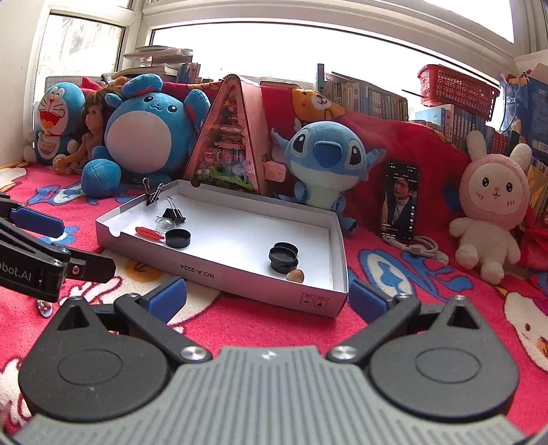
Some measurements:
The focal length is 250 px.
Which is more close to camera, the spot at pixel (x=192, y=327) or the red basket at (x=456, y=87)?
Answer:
Should be the spot at pixel (x=192, y=327).
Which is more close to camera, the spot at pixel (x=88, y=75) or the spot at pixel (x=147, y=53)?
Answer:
Should be the spot at pixel (x=147, y=53).
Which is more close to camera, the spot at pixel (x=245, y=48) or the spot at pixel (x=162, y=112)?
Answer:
Should be the spot at pixel (x=162, y=112).
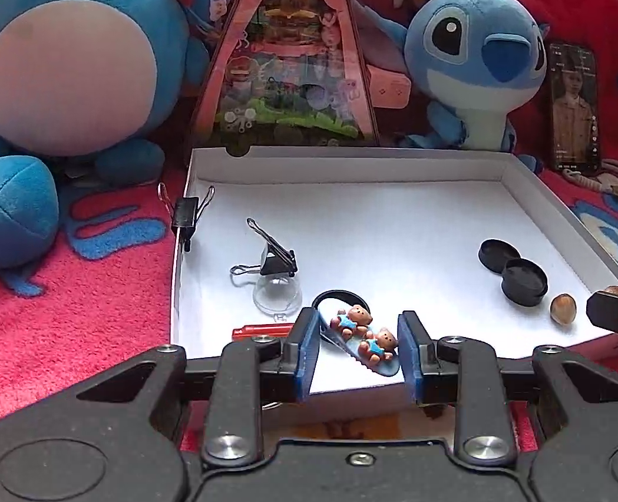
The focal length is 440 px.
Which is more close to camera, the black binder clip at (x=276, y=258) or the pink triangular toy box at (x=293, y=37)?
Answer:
Should be the black binder clip.
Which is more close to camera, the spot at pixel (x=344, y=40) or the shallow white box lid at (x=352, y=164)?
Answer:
Should be the spot at pixel (x=344, y=40).
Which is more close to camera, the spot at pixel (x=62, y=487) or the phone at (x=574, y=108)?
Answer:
Should be the spot at pixel (x=62, y=487).
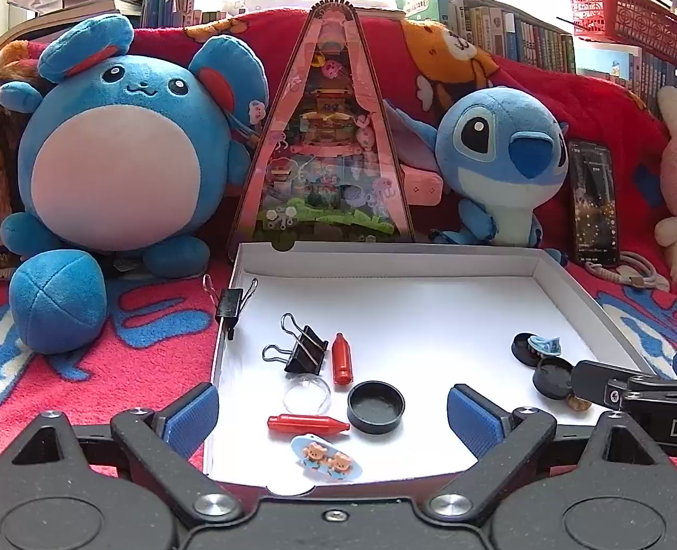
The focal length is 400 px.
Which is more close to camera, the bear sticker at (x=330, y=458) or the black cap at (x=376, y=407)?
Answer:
Should be the bear sticker.
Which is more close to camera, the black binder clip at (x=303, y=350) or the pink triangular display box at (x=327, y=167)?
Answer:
Should be the black binder clip.
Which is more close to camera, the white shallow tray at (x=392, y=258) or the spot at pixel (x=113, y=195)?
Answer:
Should be the spot at pixel (x=113, y=195).
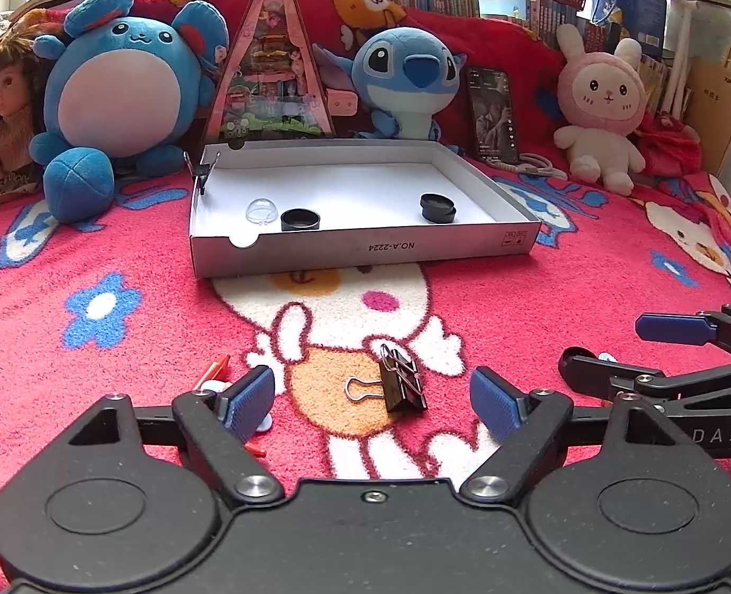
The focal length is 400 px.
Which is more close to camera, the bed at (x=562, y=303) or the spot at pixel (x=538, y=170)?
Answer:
Should be the bed at (x=562, y=303).
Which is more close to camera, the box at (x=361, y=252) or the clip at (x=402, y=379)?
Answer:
Should be the clip.
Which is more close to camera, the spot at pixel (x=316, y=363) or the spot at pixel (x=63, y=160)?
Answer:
Should be the spot at pixel (x=316, y=363).
